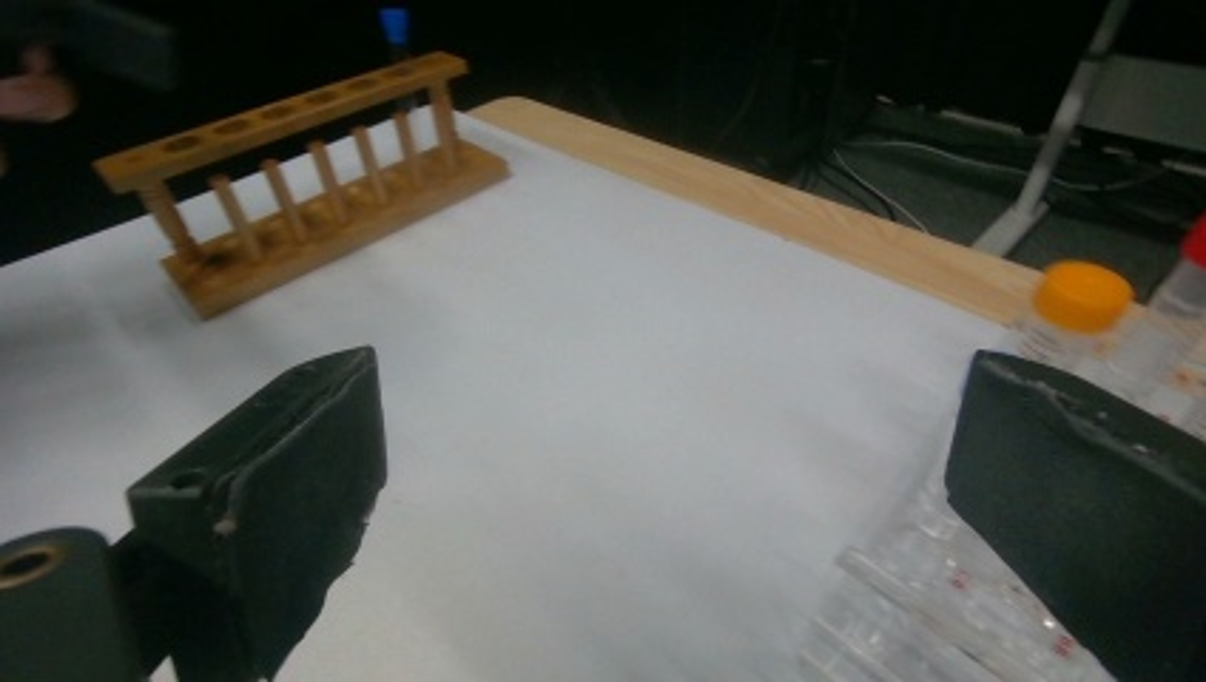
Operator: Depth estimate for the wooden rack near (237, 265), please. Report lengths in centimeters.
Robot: 39.6 centimeters.
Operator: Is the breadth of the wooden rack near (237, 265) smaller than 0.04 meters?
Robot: No.
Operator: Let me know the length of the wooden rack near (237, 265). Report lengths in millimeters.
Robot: 207 millimeters.
